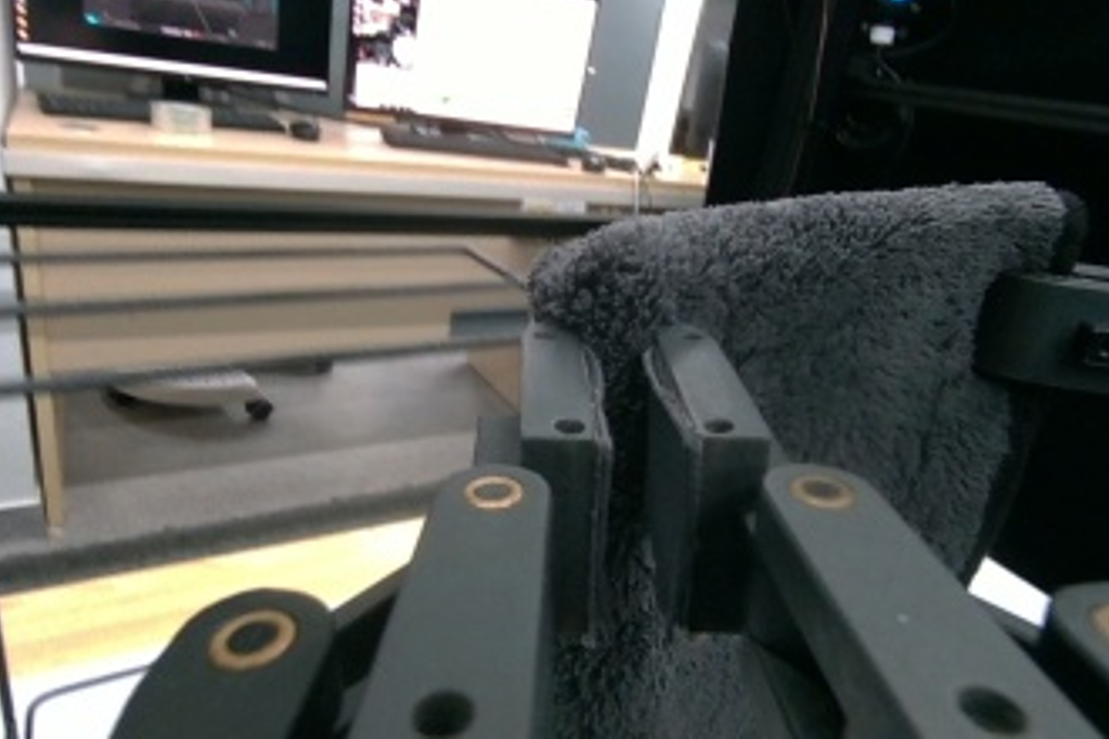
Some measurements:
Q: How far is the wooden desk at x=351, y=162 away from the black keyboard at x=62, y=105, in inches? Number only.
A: 19.9
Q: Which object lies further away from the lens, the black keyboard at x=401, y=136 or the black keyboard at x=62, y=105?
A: black keyboard at x=401, y=136
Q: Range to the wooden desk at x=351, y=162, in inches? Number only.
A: 54.7
